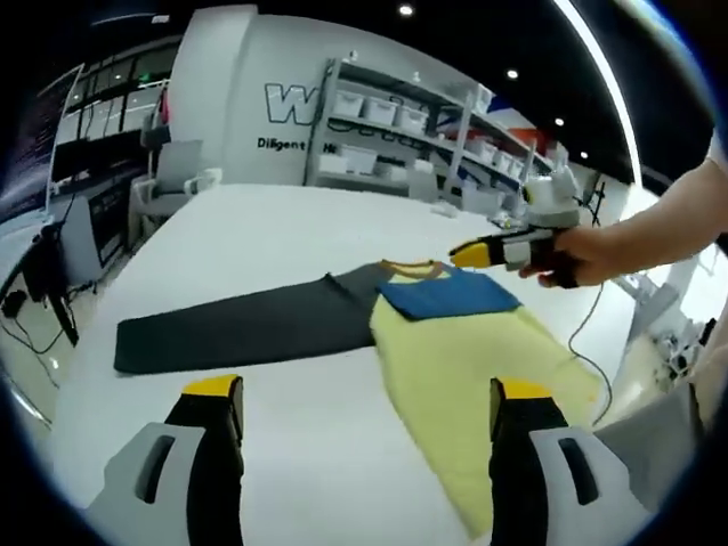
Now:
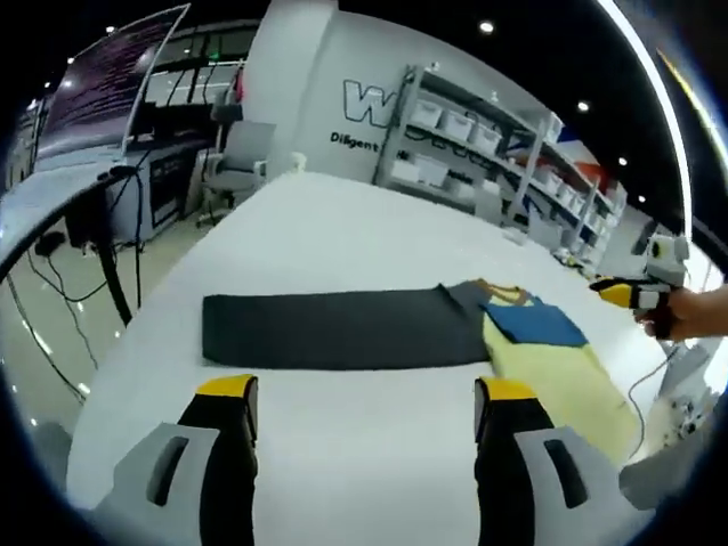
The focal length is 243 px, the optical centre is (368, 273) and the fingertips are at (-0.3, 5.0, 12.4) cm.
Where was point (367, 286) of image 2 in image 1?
[266, 285]
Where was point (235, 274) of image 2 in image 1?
[150, 296]
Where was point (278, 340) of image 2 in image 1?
[173, 348]
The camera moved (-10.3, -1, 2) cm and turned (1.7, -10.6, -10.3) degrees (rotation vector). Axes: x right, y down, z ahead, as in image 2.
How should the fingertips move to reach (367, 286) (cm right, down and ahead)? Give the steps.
Same point in image 1: (266, 285)
Lens distortion: too large to triangulate
Depth by eye ≈ 32.5 cm
Right of the camera = (x - centre x) * depth / focal length = (367 - 368) * 32.5 / 243 = -0.1 cm
Down from the camera = (y - centre y) * depth / focal length = (286 - 273) * 32.5 / 243 = 1.7 cm
From the fingertips = (right, down, depth) - fingertips = (-0.1, 1.7, 32.5) - (-0.3, 5.0, 12.4) = (0.2, -3.3, 20.1) cm
Would closing now pinch that exact spot? no
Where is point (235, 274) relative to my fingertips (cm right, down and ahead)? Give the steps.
Same point in image 1: (150, 296)
Lens distortion: too large to triangulate
Depth by eye ≈ 26.4 cm
Right of the camera ≈ -16.2 cm
Down from the camera ≈ 0.1 cm
From the fingertips = (right, down, depth) - fingertips = (-16.2, 0.1, 26.4) - (-0.3, 5.0, 12.4) = (-15.9, -4.9, 14.0) cm
Would closing now pinch that exact spot? no
